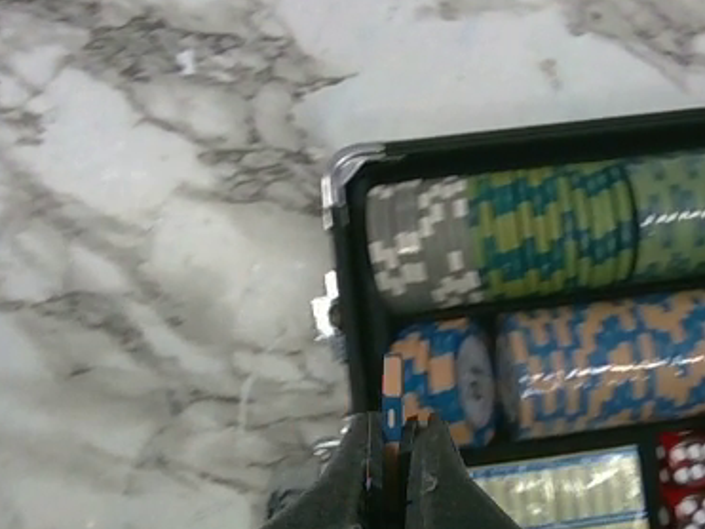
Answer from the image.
I'd like the distance from the camera to the briefcase at (352, 263). Answer in cm. 22.4 cm
I'd like the distance from the camera to the point at (658, 491). Answer in cm. 21.8 cm
I'd like the distance from the camera to the point at (639, 103). Answer in cm. 26.4 cm
